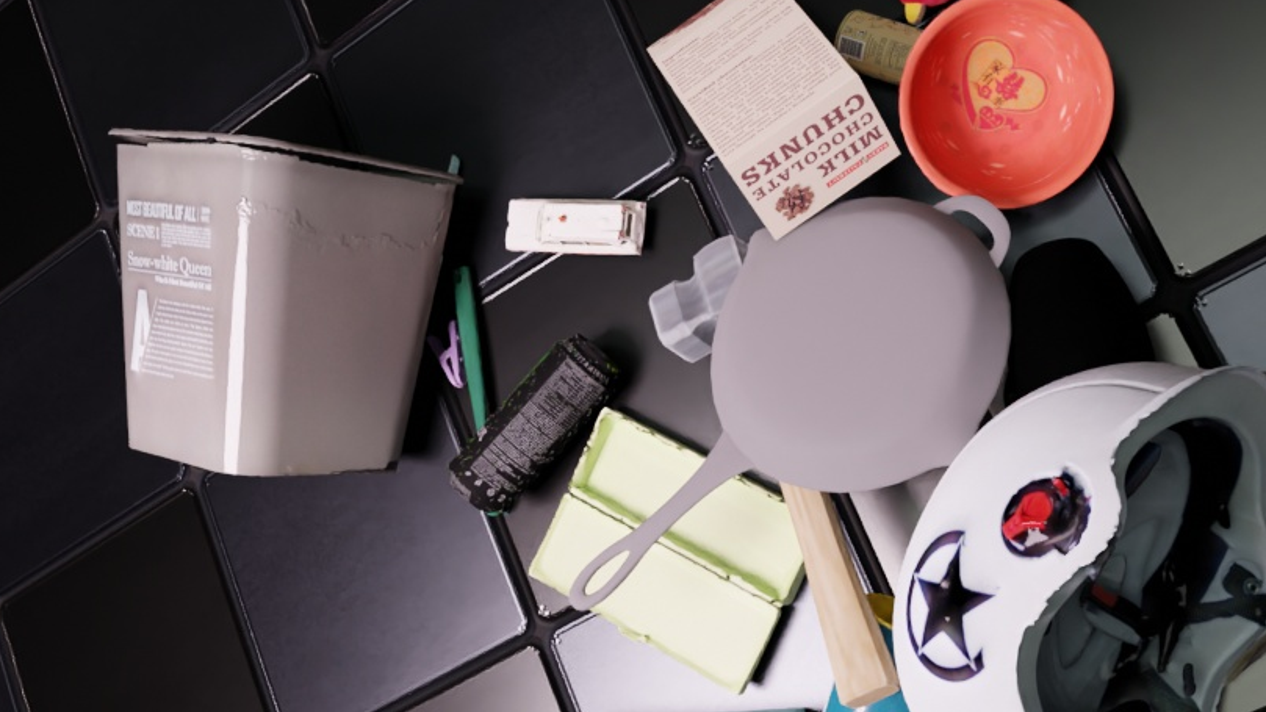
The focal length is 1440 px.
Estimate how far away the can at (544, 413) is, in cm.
100.8
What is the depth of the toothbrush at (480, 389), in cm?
106.1
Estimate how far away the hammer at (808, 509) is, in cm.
89.7
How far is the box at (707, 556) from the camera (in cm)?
98.4
